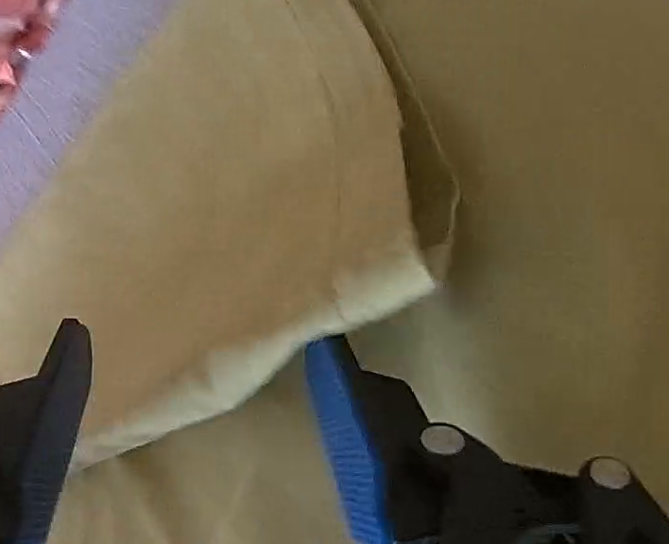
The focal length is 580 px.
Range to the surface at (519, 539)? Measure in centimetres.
around 7.4 centimetres
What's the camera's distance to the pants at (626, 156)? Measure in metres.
around 0.111 metres
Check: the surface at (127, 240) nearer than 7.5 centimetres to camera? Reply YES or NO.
NO
